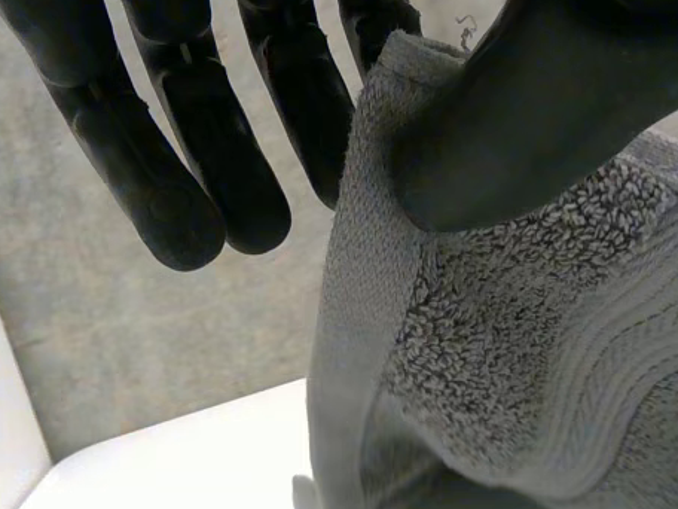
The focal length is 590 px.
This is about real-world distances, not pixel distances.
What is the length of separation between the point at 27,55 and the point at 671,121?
0.798m

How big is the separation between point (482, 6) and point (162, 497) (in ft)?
2.137

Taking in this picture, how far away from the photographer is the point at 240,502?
46.9 centimetres

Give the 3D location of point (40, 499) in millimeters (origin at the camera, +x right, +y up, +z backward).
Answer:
(-291, -239, -567)

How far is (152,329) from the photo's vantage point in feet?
2.254

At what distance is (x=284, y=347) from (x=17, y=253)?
1.059ft

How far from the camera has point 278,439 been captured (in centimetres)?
56.5

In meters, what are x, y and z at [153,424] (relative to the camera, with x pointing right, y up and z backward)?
(-0.218, -0.201, -0.689)

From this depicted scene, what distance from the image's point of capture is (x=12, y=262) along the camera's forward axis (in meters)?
0.661

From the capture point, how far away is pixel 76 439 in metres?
0.678

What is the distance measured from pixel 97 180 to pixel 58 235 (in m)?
0.076

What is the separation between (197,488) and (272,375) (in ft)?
0.701

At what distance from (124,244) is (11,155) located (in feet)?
0.515

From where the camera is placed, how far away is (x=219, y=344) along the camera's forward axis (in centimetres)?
69.9

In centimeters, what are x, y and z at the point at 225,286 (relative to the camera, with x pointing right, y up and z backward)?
(-13.5, -3.8, -69.6)

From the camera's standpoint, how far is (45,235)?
665 millimetres

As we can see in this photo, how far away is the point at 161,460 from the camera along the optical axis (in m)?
0.584

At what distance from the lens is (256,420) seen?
62.3 cm
